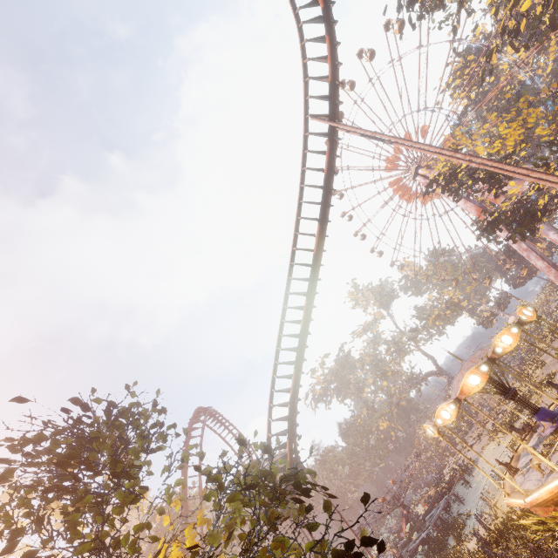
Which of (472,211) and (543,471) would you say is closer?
(543,471)

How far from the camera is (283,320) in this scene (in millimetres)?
17094

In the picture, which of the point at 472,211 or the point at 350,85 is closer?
the point at 472,211

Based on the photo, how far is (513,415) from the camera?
81.5 ft

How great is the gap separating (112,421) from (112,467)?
2.95 ft

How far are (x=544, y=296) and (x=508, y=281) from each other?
8.56 metres

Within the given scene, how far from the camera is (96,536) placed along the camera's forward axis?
3748 mm

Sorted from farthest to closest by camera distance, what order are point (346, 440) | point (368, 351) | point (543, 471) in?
point (346, 440) > point (368, 351) > point (543, 471)

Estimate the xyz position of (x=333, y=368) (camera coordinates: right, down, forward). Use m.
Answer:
(11.02, 18.08, 56.44)

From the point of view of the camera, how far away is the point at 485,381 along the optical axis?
35.7ft

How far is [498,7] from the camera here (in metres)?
23.4

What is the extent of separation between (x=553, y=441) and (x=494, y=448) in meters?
15.7

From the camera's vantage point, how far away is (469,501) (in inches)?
842

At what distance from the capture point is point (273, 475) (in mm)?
3334

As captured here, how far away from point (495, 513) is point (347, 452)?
237 feet

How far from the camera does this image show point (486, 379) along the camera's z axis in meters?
10.9

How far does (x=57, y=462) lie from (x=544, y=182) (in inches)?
594

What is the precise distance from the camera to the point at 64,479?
13.0ft

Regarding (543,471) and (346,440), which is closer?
(543,471)

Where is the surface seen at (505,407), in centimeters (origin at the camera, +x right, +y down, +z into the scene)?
(2770, 1574, 3416)

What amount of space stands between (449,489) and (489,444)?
19.6ft

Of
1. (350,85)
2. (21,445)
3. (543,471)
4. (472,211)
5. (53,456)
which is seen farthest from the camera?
(350,85)

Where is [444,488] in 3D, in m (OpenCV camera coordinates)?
(17.88, 22.69, 30.19)
